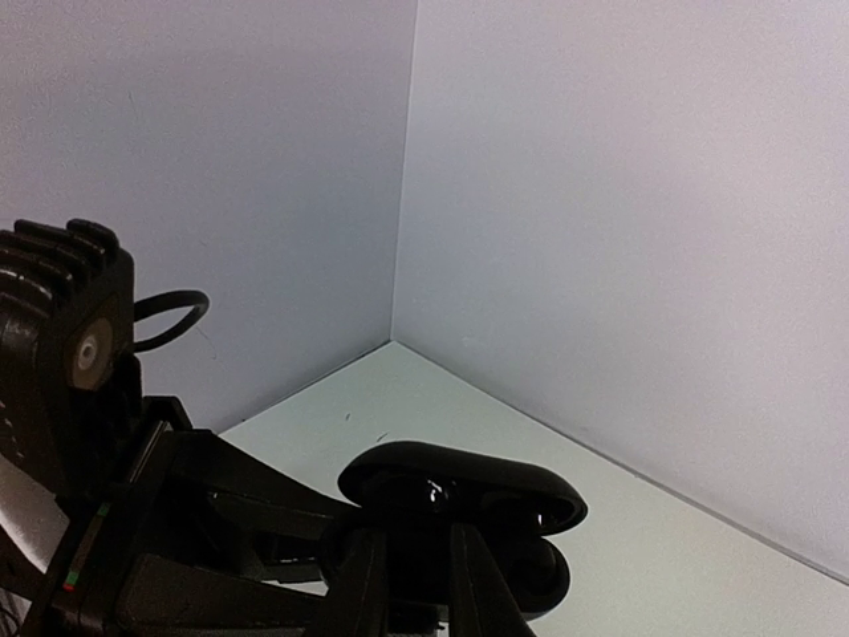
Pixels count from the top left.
What distance is the lid at (x=464, y=481) from the camera at? Measure in millimeters.

Maybe 107 mm.

lateral delta fingertips to the lid at (x=464, y=481)
Measure in millimeters.

13 mm to the right, more or less.

In the camera on the hand, the lid at (x=464, y=481) is how much up or down from the gripper center line? Measure in millimeters.

Go 5 mm up.

